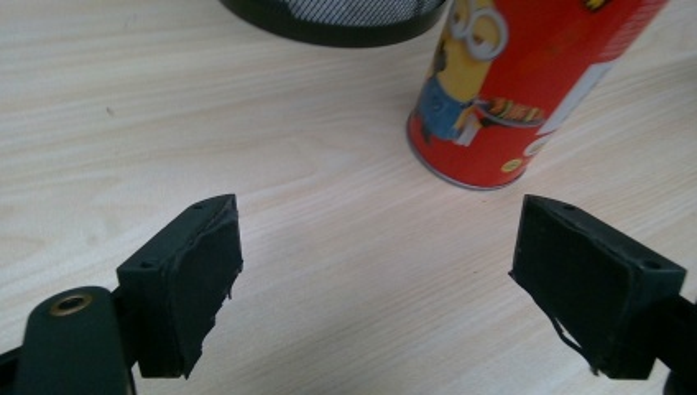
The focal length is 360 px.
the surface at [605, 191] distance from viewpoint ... 19.5 cm
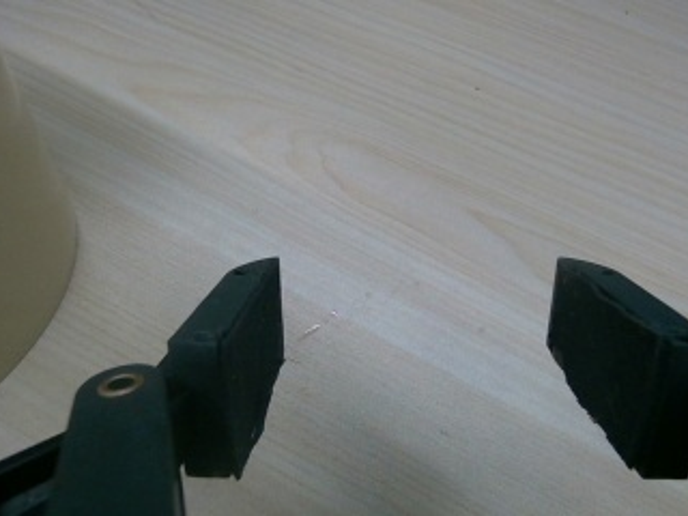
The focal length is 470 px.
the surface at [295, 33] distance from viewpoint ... 25.2 cm
